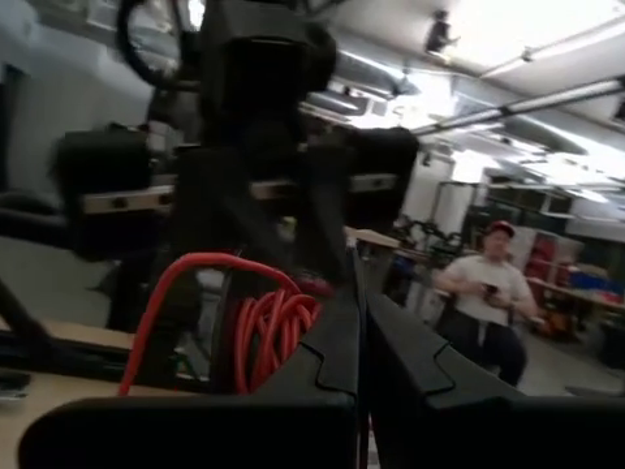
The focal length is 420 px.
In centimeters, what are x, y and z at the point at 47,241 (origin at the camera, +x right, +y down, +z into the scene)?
(-59.3, 1.6, 94.7)

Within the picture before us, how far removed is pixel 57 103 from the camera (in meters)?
4.786

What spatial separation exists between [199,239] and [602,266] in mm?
5974

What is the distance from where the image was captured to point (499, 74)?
4.280 m

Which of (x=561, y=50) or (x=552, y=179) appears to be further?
(x=552, y=179)

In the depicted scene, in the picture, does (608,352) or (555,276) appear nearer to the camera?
(608,352)

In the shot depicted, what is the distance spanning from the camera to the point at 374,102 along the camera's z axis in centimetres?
504.1

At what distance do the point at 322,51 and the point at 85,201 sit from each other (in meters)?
0.135

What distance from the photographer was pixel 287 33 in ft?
0.680

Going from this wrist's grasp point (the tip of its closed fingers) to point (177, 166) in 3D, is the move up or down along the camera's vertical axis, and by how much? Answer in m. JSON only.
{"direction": "up", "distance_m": 0.051}

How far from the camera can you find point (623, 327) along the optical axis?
176.60 inches

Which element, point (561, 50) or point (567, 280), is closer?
point (561, 50)

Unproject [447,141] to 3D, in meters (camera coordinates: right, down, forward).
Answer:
(1.695, -1.169, 5.283)

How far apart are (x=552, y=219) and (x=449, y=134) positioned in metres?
1.727

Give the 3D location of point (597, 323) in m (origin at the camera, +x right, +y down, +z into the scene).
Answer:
(3.228, 1.012, 4.697)

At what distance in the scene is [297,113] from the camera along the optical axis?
23.4 centimetres

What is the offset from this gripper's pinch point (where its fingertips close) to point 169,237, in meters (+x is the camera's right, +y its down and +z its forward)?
(-0.083, -0.017, 0.102)

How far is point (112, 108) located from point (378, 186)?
17.747ft

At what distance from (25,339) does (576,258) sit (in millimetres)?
5719

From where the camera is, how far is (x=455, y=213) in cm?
513.3

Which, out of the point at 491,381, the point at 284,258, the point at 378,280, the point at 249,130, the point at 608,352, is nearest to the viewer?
the point at 491,381

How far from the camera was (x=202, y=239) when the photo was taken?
20.4 centimetres

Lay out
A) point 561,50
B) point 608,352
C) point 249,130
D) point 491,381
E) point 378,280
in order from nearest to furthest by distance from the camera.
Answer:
point 491,381 → point 249,130 → point 378,280 → point 561,50 → point 608,352

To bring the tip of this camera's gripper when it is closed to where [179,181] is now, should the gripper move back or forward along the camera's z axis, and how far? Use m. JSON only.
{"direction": "forward", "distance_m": 0.085}

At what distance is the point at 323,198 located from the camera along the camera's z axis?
0.209m

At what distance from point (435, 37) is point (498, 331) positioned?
2689 millimetres

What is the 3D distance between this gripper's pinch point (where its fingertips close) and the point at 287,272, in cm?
6.3
